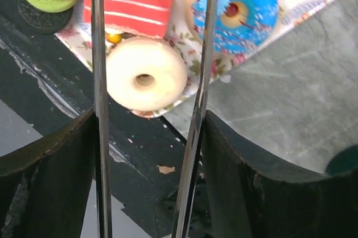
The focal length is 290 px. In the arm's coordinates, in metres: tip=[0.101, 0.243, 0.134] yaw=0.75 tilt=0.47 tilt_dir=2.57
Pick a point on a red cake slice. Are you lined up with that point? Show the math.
Red cake slice: pixel (127, 8)
Spot straight below the gripper: (167, 58)
Error right in the image ≈ -0.031 m
Error up in the image ≈ 0.037 m
Image right, in the arm's axes = (cos(yaw), sin(yaw)) = (cos(0.75), sin(0.75)) = (0.732, 0.682)
Image up, in the arm's axes = (-sin(yaw), cos(yaw)) = (-0.682, 0.732)
Move = error right * image right + error up * image up = -0.031 * (0.732, 0.682) + 0.037 * (-0.682, 0.732) = (-0.048, 0.006) m
New position = tip + move = (0.101, 0.243) + (-0.048, 0.006) = (0.053, 0.249) m
Distance to move = sqrt((-0.048)^2 + 0.006^2) = 0.048 m
Lined up (within 0.02 m)? 0.048 >= 0.02, so no
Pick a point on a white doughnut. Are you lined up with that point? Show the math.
White doughnut: pixel (145, 74)
Spot straight below the gripper: (167, 58)
Error right in the image ≈ -0.020 m
Error up in the image ≈ -0.022 m
Image right, in the arm's axes = (cos(yaw), sin(yaw)) = (cos(0.75), sin(0.75)) = (0.732, 0.682)
Image up, in the arm's axes = (-sin(yaw), cos(yaw)) = (-0.682, 0.732)
Move = error right * image right + error up * image up = -0.020 * (0.732, 0.682) + (-0.022) * (-0.682, 0.732) = (0.000, -0.030) m
New position = tip + move = (0.101, 0.243) + (0.000, -0.030) = (0.101, 0.213) m
Distance to move = sqrt(0.000^2 + (-0.030)^2) = 0.030 m
Lined up (within 0.02 m)? 0.030 >= 0.02, so no
